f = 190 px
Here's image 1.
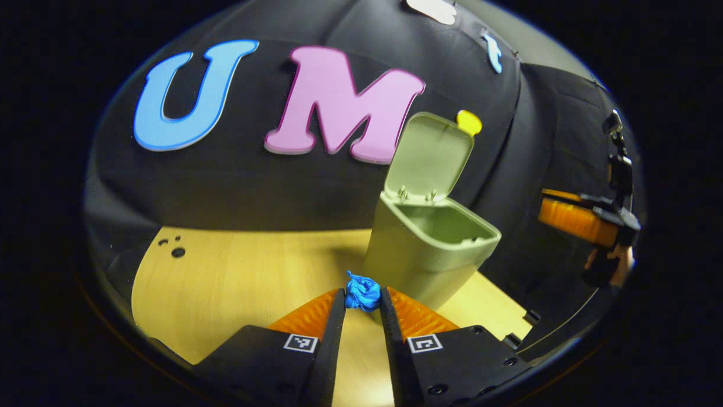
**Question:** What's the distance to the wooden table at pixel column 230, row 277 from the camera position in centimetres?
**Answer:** 34.7

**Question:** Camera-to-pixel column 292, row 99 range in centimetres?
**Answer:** 30.9

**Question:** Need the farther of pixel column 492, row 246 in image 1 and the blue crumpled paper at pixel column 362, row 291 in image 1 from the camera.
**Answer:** pixel column 492, row 246 in image 1

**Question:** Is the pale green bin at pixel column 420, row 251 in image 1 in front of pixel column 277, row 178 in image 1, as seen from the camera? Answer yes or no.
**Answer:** Yes

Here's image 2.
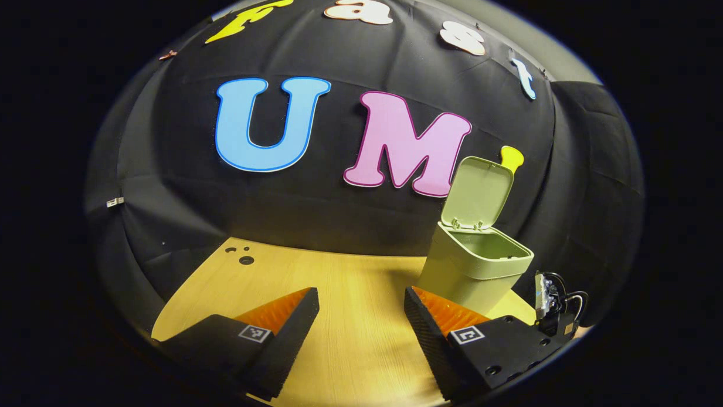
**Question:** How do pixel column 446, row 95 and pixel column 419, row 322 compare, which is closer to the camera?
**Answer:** pixel column 419, row 322

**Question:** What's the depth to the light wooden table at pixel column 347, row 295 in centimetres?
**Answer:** 46.4

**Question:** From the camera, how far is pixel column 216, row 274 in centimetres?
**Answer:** 39.8

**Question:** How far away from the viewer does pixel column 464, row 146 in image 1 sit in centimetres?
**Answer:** 35.2

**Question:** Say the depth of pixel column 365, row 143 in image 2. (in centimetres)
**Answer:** 46.2

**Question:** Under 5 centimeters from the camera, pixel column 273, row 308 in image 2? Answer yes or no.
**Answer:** No

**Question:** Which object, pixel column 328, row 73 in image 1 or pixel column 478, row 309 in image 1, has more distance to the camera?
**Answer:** pixel column 478, row 309 in image 1

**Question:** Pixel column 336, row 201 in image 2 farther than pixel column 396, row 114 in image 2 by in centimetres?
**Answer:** 11.5

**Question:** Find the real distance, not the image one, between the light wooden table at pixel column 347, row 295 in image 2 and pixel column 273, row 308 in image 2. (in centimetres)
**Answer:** 42.3

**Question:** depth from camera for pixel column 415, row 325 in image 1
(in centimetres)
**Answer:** 7.7

